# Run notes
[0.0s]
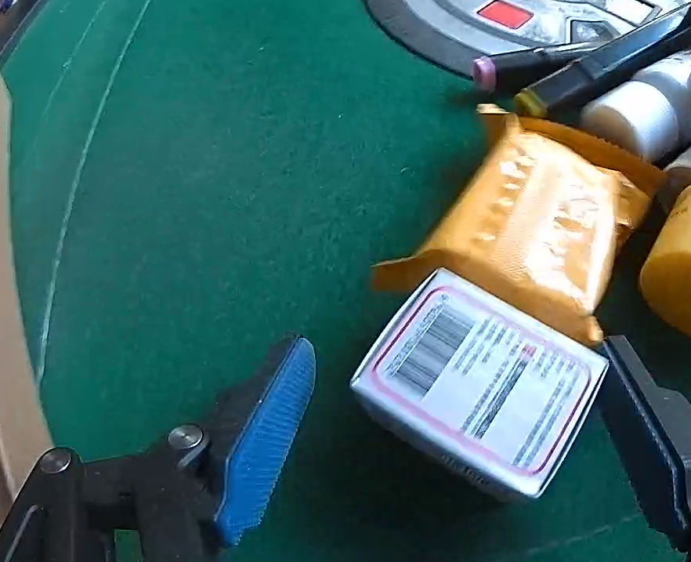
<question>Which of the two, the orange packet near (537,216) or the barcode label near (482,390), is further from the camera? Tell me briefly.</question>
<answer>Probably the orange packet.</answer>
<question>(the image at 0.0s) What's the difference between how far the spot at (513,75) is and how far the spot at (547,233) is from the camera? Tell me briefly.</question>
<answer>Estimated 5.6 cm.</answer>
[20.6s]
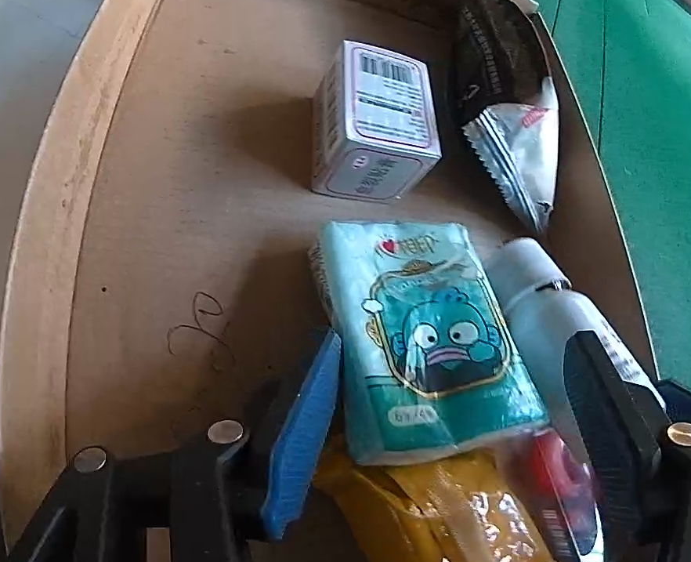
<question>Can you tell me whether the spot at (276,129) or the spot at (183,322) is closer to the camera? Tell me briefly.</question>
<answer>The spot at (183,322), by the look of it.</answer>
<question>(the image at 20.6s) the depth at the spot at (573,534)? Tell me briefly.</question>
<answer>The depth is 14.6 cm.</answer>
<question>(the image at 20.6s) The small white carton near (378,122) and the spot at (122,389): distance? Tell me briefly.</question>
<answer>Just about 11.7 cm.</answer>
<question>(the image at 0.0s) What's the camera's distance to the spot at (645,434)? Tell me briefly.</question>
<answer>That's 7.4 cm.</answer>
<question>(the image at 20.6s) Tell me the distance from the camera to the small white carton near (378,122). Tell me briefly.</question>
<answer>Roughly 15.2 cm.</answer>
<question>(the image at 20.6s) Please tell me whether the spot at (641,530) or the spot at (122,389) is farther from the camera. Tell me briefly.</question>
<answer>I think the spot at (122,389).</answer>
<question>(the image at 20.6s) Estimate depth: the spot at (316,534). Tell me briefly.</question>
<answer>It's about 13.4 cm away.</answer>
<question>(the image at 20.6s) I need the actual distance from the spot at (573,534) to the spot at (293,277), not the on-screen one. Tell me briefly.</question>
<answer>About 13.7 cm.</answer>
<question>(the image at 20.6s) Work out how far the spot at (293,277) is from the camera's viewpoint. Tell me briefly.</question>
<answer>It's 16.1 cm away.</answer>
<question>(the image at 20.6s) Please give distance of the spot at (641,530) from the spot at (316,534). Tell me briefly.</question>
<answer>They're about 10.0 cm apart.</answer>
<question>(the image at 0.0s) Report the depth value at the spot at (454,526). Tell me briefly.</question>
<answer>Looks like 11.3 cm.</answer>
